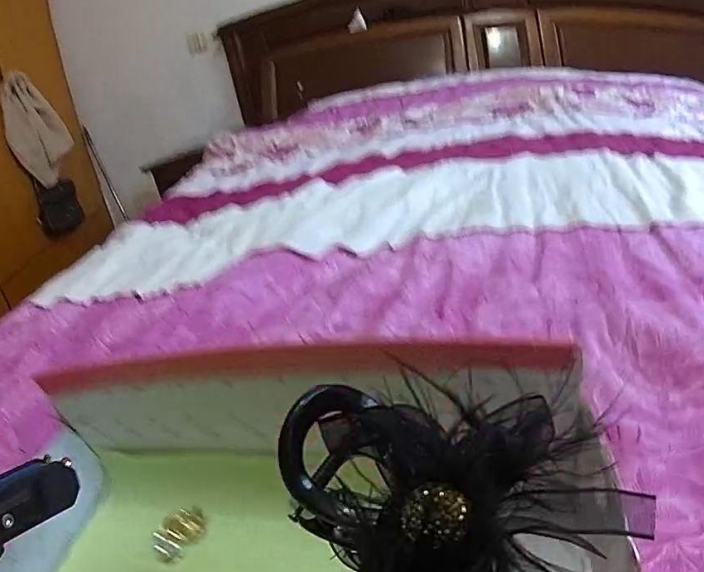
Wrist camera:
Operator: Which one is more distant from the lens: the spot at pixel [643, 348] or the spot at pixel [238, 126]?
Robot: The spot at pixel [238, 126].
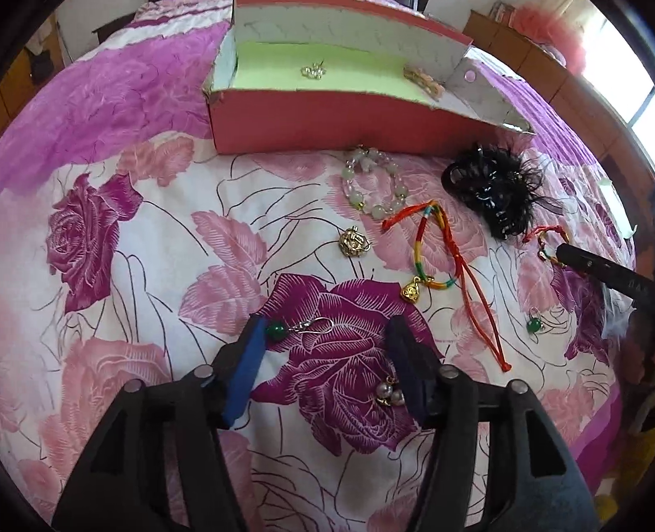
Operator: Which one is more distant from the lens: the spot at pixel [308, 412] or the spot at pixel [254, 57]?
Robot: The spot at pixel [254, 57].
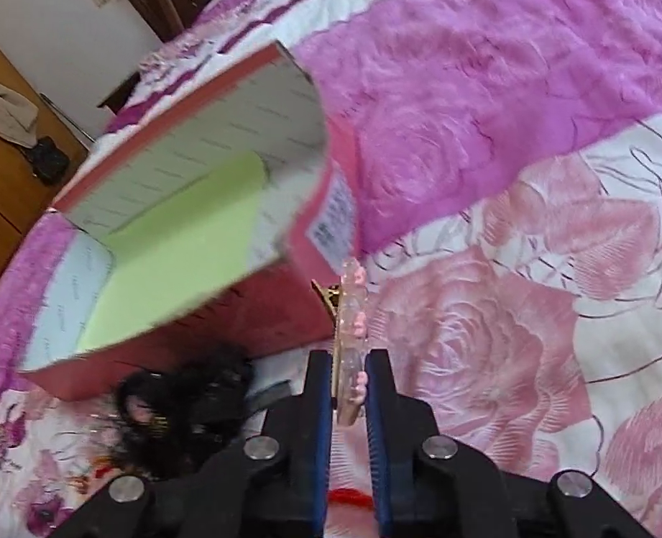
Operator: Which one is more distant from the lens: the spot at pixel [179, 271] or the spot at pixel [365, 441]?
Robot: The spot at pixel [179, 271].
